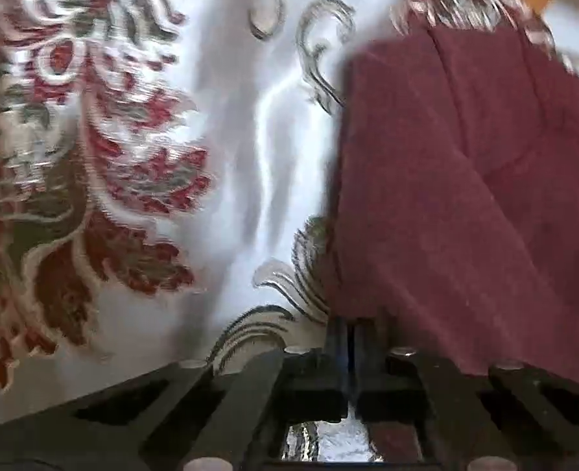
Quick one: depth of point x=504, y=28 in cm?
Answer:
Roughly 28cm from the viewpoint.
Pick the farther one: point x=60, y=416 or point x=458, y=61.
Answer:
Point x=458, y=61 sits farther back.
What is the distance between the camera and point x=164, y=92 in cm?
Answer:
18cm from the camera.
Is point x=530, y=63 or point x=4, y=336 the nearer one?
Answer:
It's point x=4, y=336.
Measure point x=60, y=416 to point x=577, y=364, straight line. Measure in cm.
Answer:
My estimate is 18cm.
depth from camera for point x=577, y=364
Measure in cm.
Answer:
Its depth is about 17cm.
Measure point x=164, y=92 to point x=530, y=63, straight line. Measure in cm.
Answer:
My estimate is 23cm.
